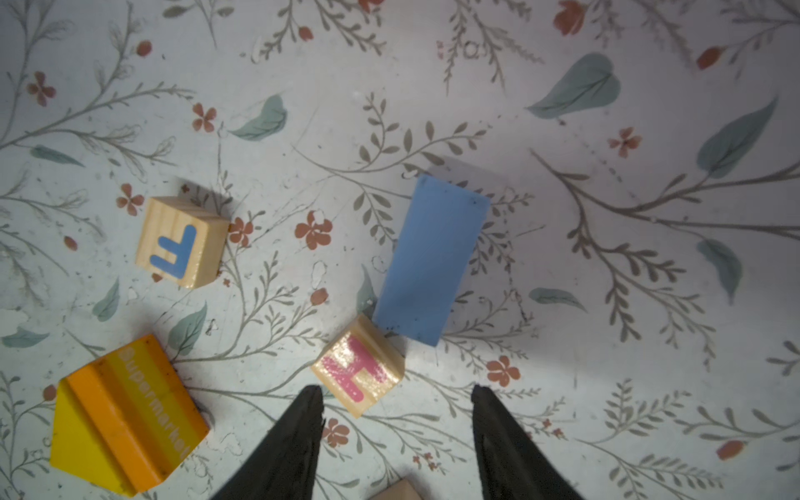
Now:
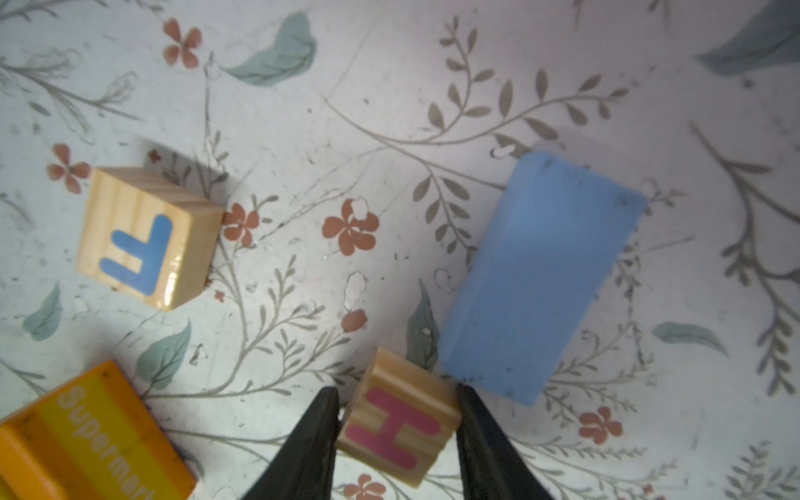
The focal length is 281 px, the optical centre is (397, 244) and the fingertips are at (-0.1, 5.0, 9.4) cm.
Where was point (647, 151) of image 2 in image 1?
[504, 169]
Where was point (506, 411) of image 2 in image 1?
[432, 362]
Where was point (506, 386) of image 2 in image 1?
[416, 332]
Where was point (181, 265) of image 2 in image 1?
[202, 257]
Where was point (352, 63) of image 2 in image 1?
[309, 124]
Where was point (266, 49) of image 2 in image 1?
[256, 118]
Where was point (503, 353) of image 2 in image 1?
[411, 308]
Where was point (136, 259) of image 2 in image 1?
[173, 255]
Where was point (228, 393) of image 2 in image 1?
[232, 356]
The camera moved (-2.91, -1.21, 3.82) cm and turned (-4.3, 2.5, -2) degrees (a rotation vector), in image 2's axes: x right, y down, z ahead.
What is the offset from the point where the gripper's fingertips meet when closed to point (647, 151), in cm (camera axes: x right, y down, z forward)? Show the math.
Match in image 1: (504, 169)
Lens distortion: small
Corrected for the turn = (504, 169) rotated by (4.3, -2.5, 2) degrees = (495, 151)
Shift in x = 495 - 647 = -152 px
Pixels from centre = 495 - 397 = 98 px
Depth = (focal length * move right - pixels from centre * move ahead) / shift = (281 * (-2.91) - 98 * 3.82) / (-152) = (-817.71 - 374.36) / (-152) = -1192.07 / (-152) = 7.8 cm
Right of the camera ~ 7.0 cm
Down from the camera ~ -2.4 cm
From the fingertips = (right, down, depth) - fingertips = (7.0, -2.4, 7.8) - (-0.1, 5.0, 9.4) = (7.1, -7.4, -1.6) cm
Would the fingertips close on that exact spot? no
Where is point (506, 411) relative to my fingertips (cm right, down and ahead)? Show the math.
Match in image 1: (432, 362)
Lens distortion: small
Corrected for the turn = (432, 362) rotated by (4.3, -2.5, 2) degrees = (415, 338)
Shift in x = 415 - 506 = -91 px
Pixels from centre = 415 - 397 = 18 px
Depth = (focal length * move right - pixels from centre * move ahead) / shift = (281 * (-2.91) - 18 * 3.82) / (-91) = (-817.71 - 68.76) / (-91) = -886.47 / (-91) = 9.7 cm
Right of the camera ~ 3.8 cm
Down from the camera ~ 5.5 cm
From the fingertips = (right, down, depth) - fingertips = (3.8, 5.5, 9.7) - (-0.1, 5.0, 9.4) = (3.9, 0.5, 0.3) cm
Would the fingertips close on that exact spot? maybe
